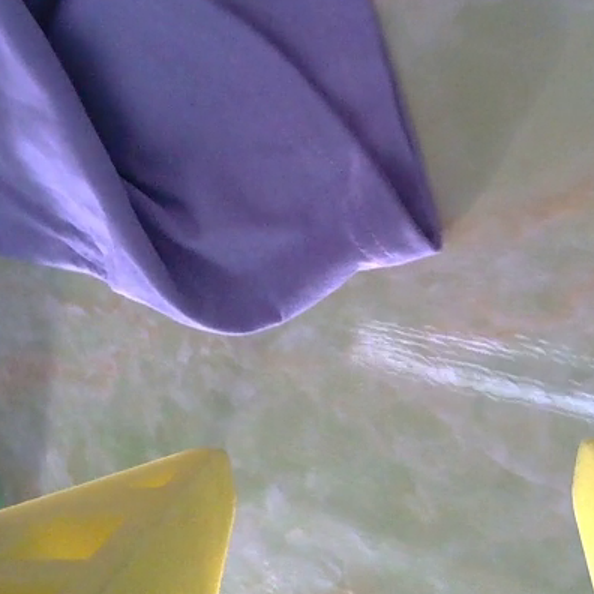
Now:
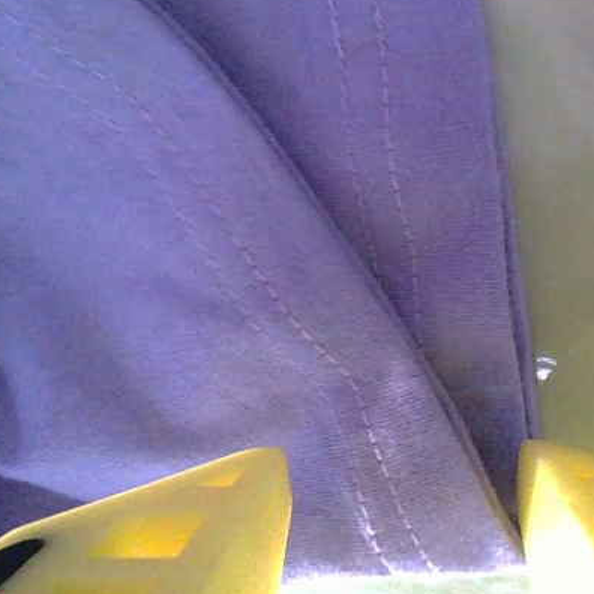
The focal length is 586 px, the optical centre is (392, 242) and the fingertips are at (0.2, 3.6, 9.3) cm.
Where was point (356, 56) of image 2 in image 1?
[327, 31]
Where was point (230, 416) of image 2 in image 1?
[292, 203]
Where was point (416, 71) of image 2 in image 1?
[350, 33]
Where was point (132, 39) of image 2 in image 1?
[245, 44]
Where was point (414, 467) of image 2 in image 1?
[370, 205]
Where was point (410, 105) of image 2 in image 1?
[349, 47]
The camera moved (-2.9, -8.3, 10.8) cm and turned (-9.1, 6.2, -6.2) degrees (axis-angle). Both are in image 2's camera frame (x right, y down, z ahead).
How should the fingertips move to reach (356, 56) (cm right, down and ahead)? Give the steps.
Same point in image 1: (327, 31)
Lens distortion: small
With the camera's turn undone = (327, 31) rotated by (9.1, -6.2, 6.2) degrees = (285, -96)
Disparity in y = -96 - 56 = -152 px
Pixels from centre = -96 - 242 = -338 px
Depth = (focal length * move down - pixels from centre * move ahead) / disparity = (586 * (-8.3) - (-338) * 10.8) / (-152) = (-4863.8 - (-3650.4)) / (-152) = -1213.4 / (-152) = 8.0 cm
Right of the camera = (x - centre x) * depth / focal length = (356 - 392) * 8.0 / 586 = -0.5 cm
Down from the camera = (y - centre y) * depth / focal length = (56 - 242) * 8.0 / 586 = -2.5 cm
From the fingertips = (right, down, depth) - fingertips = (-0.5, -2.5, 8.0) - (0.2, 3.6, 9.3) = (-0.7, -6.1, -1.3) cm
Between the fingers? no
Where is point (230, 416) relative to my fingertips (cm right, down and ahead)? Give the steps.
Same point in image 1: (292, 203)
Lens distortion: small
With the camera's turn undone = (292, 203) rotated by (9.1, -6.2, 6.2) degrees = (232, 91)
Disparity in y = 91 - 416 = -325 px
Pixels from centre = 91 - 242 = -151 px
Depth = (focal length * move down - pixels from centre * move ahead) / disparity = (586 * (-8.3) - (-151) * 10.8) / (-325) = (-4863.8 - (-1630.8)) / (-325) = -3233 / (-325) = 9.9 cm
Right of the camera = (x - centre x) * depth / focal length = (230 - 392) * 9.9 / 586 = -2.7 cm
Down from the camera = (y - centre y) * depth / focal length = (416 - 242) * 9.9 / 586 = 2.9 cm
From the fingertips = (right, down, depth) - fingertips = (-2.7, 2.9, 9.9) - (0.2, 3.6, 9.3) = (-2.9, -0.7, 0.6) cm
Between the fingers? maybe
